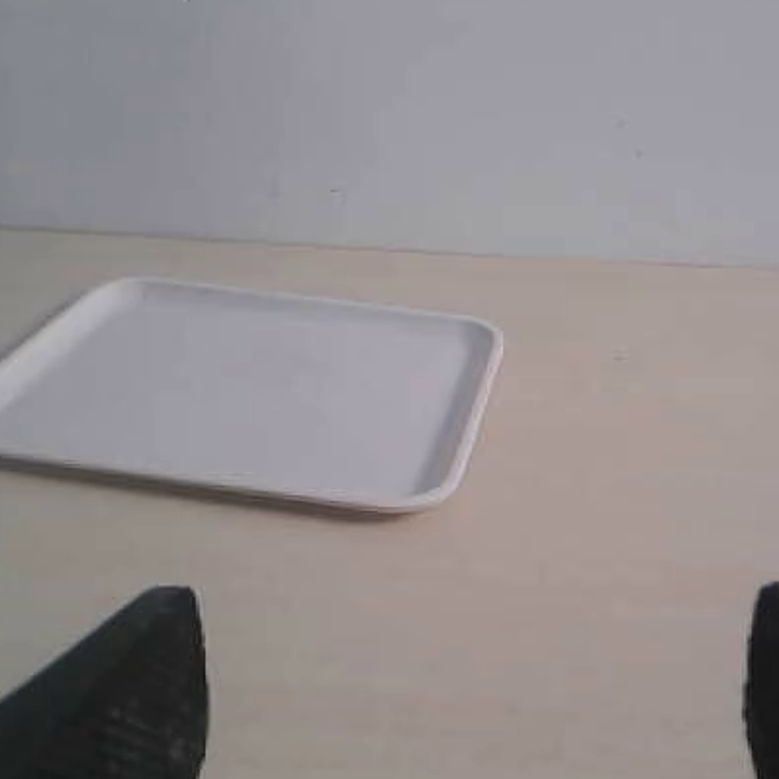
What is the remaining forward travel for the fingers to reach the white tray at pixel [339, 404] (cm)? Approximately 38.1 centimetres.
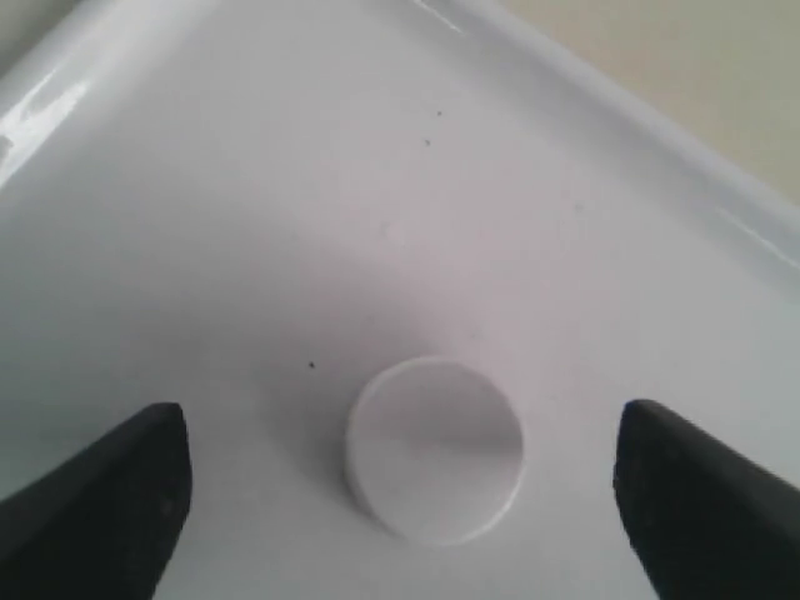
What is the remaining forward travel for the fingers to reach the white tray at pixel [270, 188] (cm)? Approximately 5.9 centimetres.
